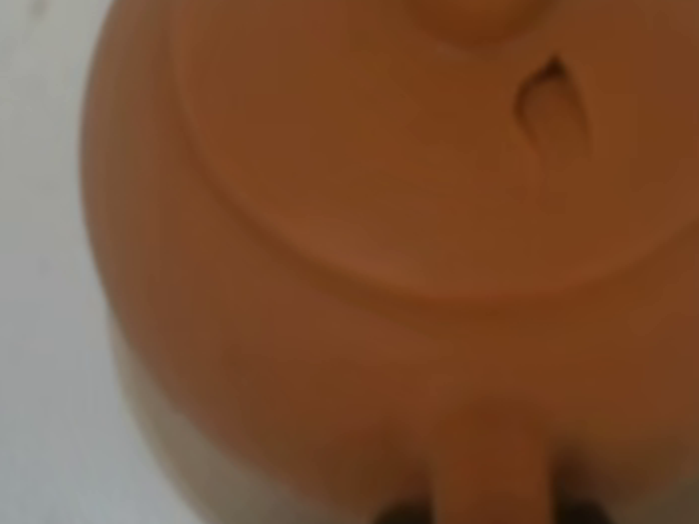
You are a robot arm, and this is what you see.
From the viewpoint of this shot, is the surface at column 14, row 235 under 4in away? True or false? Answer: False
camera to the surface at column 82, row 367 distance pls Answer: 8in
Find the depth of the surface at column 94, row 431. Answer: 8in
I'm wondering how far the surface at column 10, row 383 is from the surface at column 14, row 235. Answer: 1in
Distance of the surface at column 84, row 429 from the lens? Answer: 8in
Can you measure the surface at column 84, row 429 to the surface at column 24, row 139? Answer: 2in
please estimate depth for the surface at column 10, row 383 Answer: 8in
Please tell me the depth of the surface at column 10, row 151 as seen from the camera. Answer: 8in
